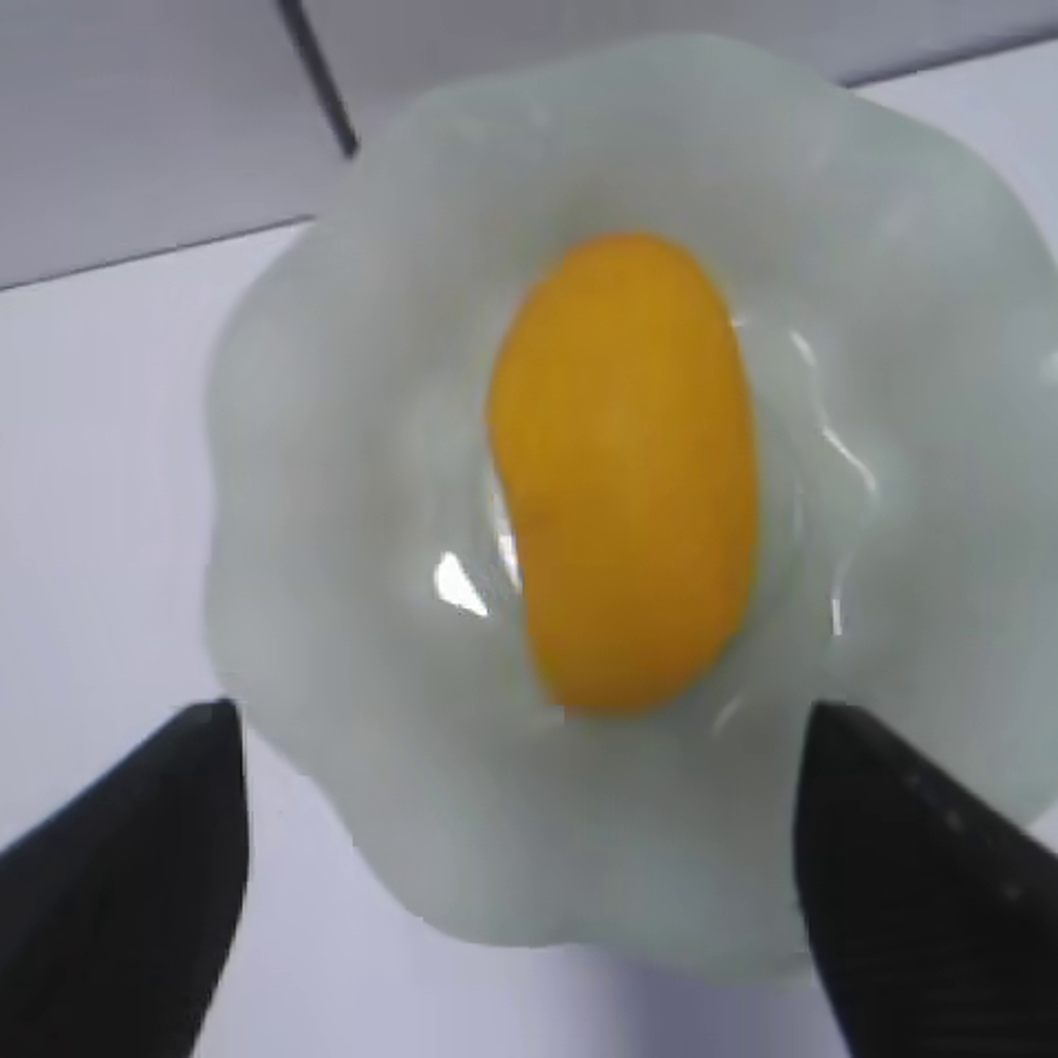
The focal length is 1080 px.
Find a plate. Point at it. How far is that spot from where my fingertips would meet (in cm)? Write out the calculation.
Where the fingertips would meet: pixel (514, 777), depth ≈ 12.0 cm
Plate: pixel (937, 400), depth ≈ 26.9 cm
Ahead = object depth − fingertip depth = 26.9 − 12.0 = 14.9 cm
Right of the fingertips ≈ 10.7 cm
Down from the fingertips ≈ -5.4 cm
Straight-line distance = √(ahead² + right² + down²) = √(14.9² + 10.7² + (-5.4)²) = 19.1 cm
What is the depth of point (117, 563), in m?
0.303
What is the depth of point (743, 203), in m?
0.265
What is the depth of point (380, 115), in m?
0.270
